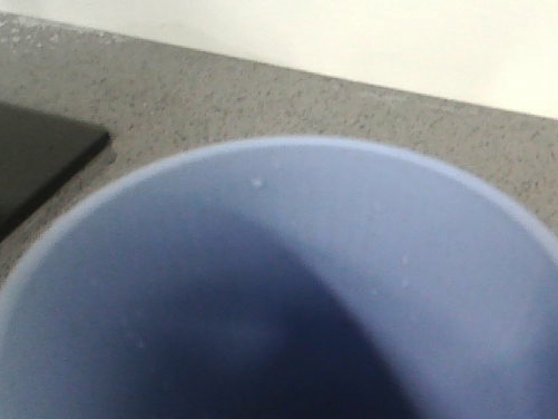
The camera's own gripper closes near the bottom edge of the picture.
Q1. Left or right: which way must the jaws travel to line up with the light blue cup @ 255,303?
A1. The light blue cup @ 255,303? left.

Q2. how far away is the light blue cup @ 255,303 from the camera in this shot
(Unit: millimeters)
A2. It's roughly 117 millimeters from the lens.

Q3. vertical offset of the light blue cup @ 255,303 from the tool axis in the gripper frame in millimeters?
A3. A correction of 20 millimeters up.

